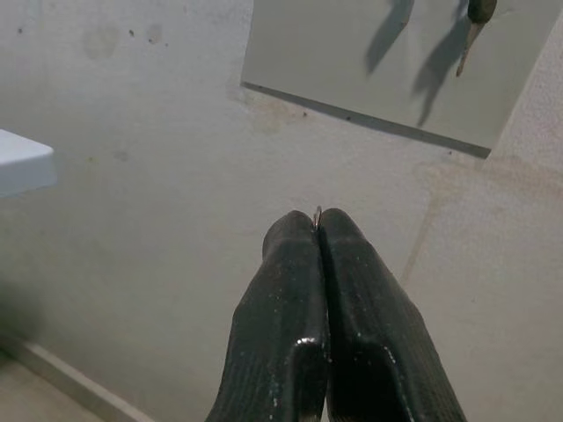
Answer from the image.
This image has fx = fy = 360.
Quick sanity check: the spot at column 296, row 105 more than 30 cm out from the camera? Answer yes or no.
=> yes
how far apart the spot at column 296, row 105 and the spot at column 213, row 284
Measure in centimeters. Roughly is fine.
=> 29 cm
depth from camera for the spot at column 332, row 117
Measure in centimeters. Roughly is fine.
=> 38 cm
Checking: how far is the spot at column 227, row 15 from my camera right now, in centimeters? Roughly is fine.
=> 39 cm
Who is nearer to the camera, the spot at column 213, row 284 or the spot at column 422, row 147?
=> the spot at column 422, row 147
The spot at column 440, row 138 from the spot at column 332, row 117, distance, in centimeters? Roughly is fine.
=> 11 cm
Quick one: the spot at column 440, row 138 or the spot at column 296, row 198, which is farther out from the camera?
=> the spot at column 296, row 198
